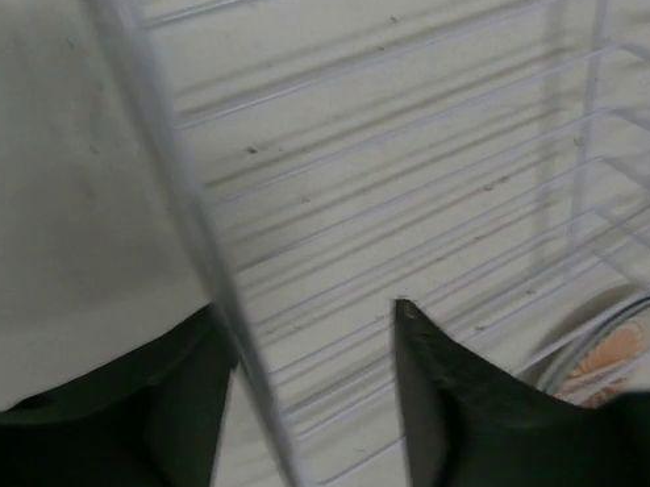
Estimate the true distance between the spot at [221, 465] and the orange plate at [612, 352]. ~0.333 m
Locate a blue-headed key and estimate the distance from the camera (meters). I don't see any blue-headed key in this image.
